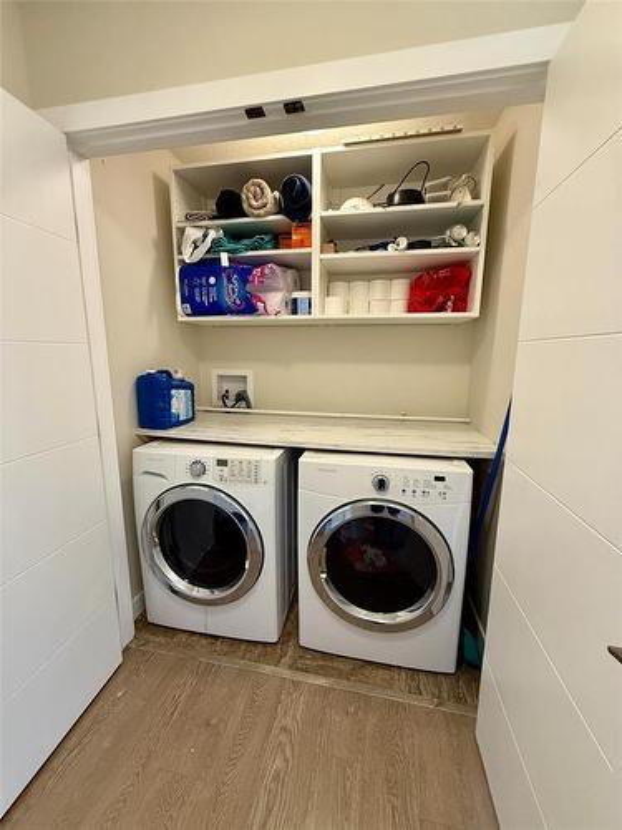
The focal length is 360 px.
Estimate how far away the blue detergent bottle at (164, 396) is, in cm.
162.7
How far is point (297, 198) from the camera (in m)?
1.552
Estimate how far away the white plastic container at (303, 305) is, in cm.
167.5
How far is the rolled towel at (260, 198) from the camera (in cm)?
157.2
